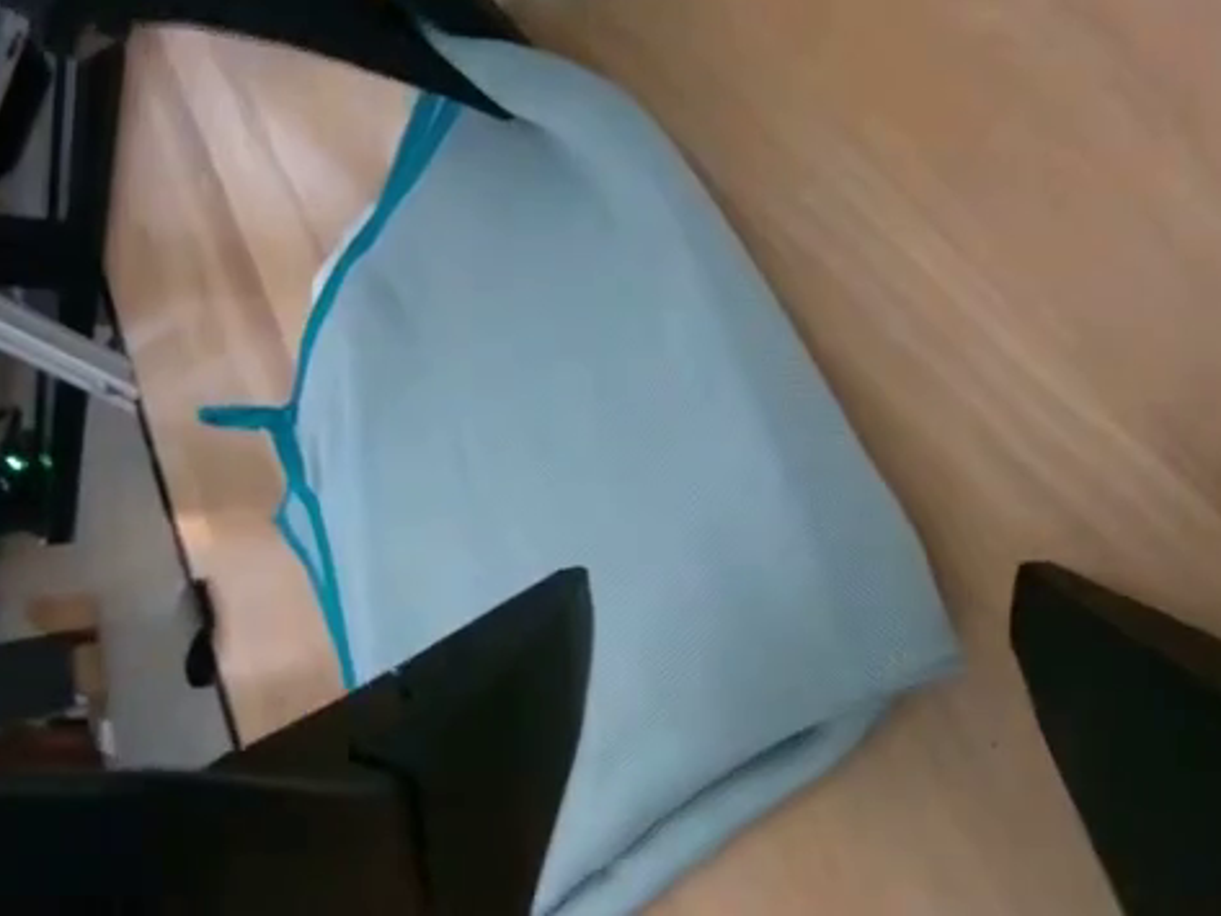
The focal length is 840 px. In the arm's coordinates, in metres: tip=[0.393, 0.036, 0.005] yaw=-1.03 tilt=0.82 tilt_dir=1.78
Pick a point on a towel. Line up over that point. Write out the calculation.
Towel: at (561, 411)
Spot straight below the gripper: (888, 570)
Gap right in the picture ≈ -0.082 m
Gap up in the picture ≈ 0.019 m
Picture right, in the arm's axes = (cos(yaw), sin(yaw)) = (cos(-1.03), sin(-1.03)) = (0.515, -0.857)
Picture up, in the arm's axes = (-sin(yaw), cos(yaw)) = (0.857, 0.515)
Move = gap right · picture right + gap up · picture up = -0.082 · (0.515, -0.857) + 0.019 · (0.857, 0.515) = (-0.026, 0.080) m
New position = tip + move = (0.393, 0.036) + (-0.026, 0.080) = (0.367, 0.116) m
Length of the move = √((-0.026)² + 0.080²) = 0.084 m
Lined up before the move (within 0.02 m)? 0.084 ≥ 0.02, so no
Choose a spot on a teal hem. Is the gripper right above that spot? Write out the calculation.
Teal hem: at (223, 416)
Spot straight below the gripper: (888, 570)
Gap right in the picture ≈ -0.326 m
Gap up in the picture ≈ 0.005 m
Picture right, in the arm's axes = (cos(yaw), sin(yaw)) = (cos(-1.03), sin(-1.03)) = (0.515, -0.857)
Picture up, in the arm's axes = (-sin(yaw), cos(yaw)) = (0.857, 0.515)
Move = gap right · picture right + gap up · picture up = -0.326 · (0.515, -0.857) + 0.005 · (0.857, 0.515) = (-0.164, 0.282) m
New position = tip + move = (0.393, 0.036) + (-0.164, 0.282) = (0.229, 0.318) m
Length of the move = √((-0.164)² + 0.282²) = 0.326 m
Lined up (within 0.02 m)? 0.326 ≥ 0.02, so no
